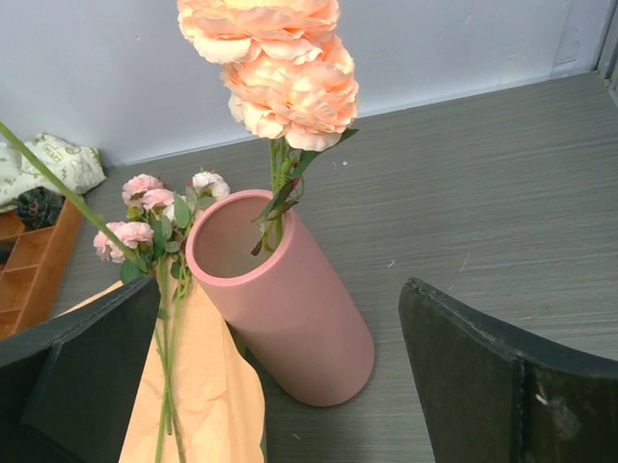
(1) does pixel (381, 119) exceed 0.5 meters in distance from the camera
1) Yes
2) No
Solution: 1)
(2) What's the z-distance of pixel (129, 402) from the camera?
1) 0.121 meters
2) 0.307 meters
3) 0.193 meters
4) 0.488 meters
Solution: 1)
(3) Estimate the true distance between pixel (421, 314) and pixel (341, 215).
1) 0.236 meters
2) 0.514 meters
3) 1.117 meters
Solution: 2)
